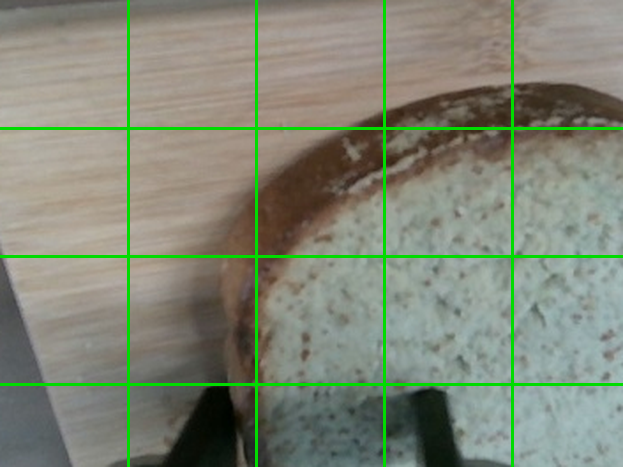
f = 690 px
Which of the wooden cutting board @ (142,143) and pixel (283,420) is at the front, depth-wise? the wooden cutting board @ (142,143)
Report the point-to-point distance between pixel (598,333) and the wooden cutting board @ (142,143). 111 mm
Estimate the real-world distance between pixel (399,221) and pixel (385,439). 58 mm
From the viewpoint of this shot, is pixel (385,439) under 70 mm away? nope
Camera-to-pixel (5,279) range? 152 mm
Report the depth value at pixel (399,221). 129 mm
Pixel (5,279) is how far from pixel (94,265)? 26 mm
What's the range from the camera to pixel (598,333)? 158 mm
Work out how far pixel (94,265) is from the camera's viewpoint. 138 mm
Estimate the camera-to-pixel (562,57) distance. 136 mm
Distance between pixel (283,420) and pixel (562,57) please 96 mm
